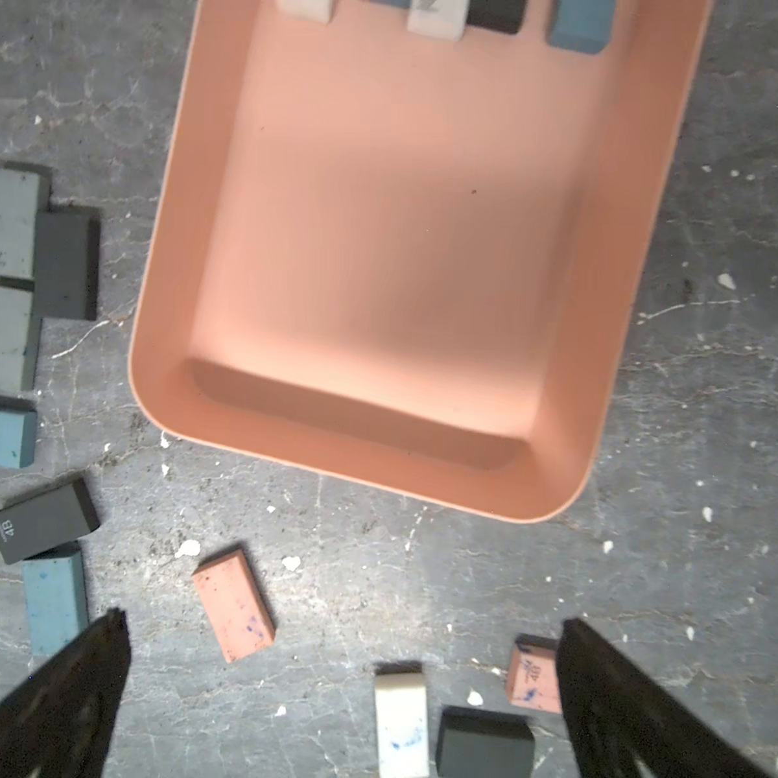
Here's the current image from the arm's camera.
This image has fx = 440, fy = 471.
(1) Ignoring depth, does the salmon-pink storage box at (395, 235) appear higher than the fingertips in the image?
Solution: Yes
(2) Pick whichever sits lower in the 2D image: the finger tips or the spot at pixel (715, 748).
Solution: The spot at pixel (715, 748)
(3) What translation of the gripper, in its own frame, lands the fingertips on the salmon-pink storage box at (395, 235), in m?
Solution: 0.020 meters to the right, 0.057 meters up, 0.153 meters forward
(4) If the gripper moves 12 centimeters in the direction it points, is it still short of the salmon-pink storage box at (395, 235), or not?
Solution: Yes
